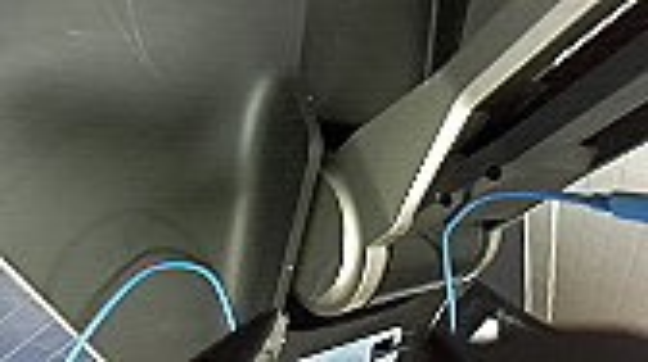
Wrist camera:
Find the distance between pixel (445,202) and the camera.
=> ~20.4 cm
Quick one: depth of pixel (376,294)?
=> ~25.4 cm
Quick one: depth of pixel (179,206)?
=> ~24.2 cm
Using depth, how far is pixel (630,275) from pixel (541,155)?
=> ~152.0 cm
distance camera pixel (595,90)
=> ~15.1 cm
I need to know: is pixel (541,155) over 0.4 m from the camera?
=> no
